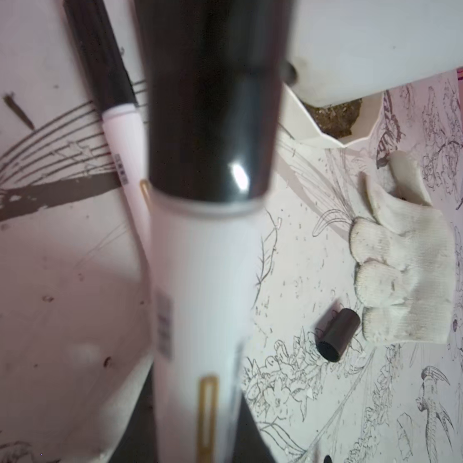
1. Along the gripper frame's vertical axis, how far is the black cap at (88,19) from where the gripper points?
Up by 97 millimeters.
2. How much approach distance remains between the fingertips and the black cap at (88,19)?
41 millimeters.
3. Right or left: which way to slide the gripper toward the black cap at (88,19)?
Left.
